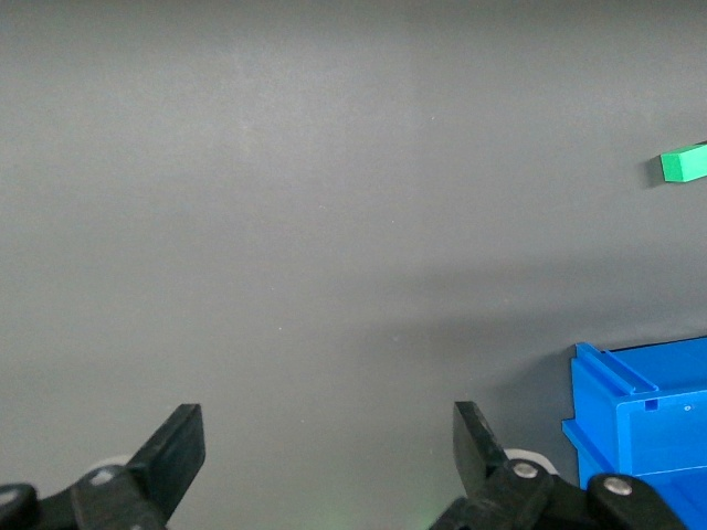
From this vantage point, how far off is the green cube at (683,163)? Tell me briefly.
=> 0.507 m, roughly.
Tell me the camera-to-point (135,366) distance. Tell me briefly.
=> 0.609 m.
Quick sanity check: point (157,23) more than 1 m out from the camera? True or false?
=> false
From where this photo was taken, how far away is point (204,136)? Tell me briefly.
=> Roughly 0.541 m from the viewpoint.
